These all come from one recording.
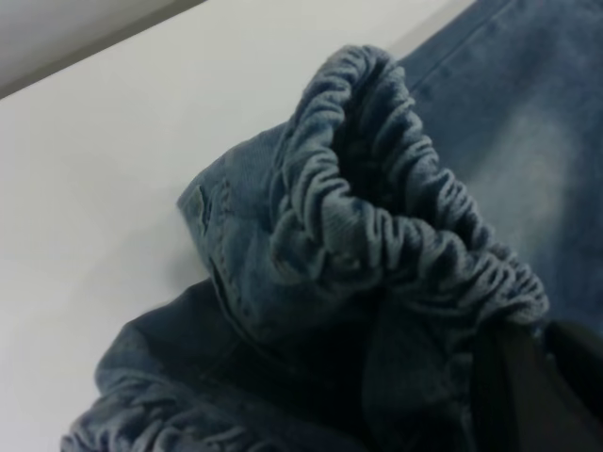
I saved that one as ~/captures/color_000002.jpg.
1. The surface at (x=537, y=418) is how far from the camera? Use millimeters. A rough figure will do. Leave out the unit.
90
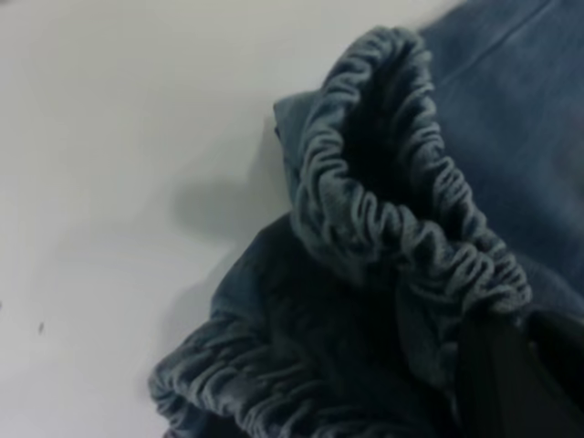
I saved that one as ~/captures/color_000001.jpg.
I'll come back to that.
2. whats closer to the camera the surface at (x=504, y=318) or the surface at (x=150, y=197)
surface at (x=504, y=318)
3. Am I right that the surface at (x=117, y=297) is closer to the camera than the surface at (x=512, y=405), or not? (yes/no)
no
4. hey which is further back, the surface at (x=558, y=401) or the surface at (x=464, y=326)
surface at (x=464, y=326)
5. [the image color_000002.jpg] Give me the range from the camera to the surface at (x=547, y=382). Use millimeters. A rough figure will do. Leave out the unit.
101
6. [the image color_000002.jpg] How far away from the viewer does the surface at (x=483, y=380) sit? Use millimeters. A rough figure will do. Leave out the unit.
106
